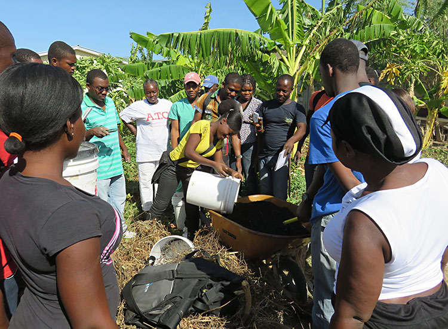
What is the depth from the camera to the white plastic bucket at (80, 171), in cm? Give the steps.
Edge pixels: (84, 141), (84, 191)
Physical size across the line of sight ≈ 36.8 cm
Apparent size = 191 - 141 = 50 px
Focal length ≈ 300 px
Depth = focal length · physical size / apparent size = 300 · 36.8 / 50 = 220.8 cm
